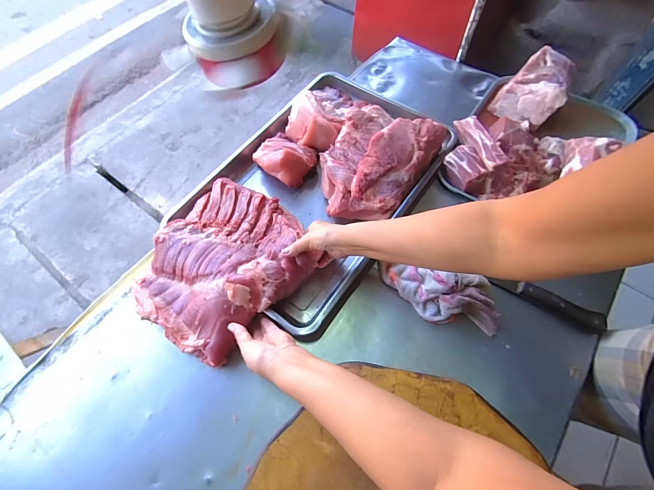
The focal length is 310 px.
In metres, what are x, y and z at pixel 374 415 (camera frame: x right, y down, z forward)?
(0.049, 0.174, 0.318)

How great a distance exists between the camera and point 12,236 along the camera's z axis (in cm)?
156.5

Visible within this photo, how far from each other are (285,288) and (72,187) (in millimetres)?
1783

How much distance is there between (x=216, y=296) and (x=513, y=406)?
20.49 inches

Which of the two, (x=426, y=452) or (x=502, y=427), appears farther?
(x=502, y=427)

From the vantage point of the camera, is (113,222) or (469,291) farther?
(113,222)

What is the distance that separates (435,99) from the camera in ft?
2.699

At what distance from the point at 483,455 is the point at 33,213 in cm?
215.3

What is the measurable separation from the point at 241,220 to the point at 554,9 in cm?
224.4

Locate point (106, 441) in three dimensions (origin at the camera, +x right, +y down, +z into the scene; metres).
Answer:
(-0.352, 0.313, 0.498)

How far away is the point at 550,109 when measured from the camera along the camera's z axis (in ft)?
2.318

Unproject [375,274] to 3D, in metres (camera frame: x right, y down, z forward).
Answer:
(0.095, 0.058, 0.616)

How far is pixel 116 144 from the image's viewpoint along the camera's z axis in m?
1.779

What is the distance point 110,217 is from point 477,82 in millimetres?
1728

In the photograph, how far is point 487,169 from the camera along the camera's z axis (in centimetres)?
62.7

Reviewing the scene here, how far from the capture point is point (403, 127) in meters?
0.671

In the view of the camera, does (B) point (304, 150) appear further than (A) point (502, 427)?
Yes

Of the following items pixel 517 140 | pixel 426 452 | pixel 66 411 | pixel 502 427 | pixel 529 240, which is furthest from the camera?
pixel 517 140

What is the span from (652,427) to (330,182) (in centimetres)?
60.0

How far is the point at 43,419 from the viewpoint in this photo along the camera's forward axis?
510 mm

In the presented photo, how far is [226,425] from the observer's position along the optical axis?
0.506 meters

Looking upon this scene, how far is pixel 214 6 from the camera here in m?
0.243

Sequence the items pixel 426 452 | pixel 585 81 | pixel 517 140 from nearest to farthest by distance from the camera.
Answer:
pixel 426 452 → pixel 517 140 → pixel 585 81
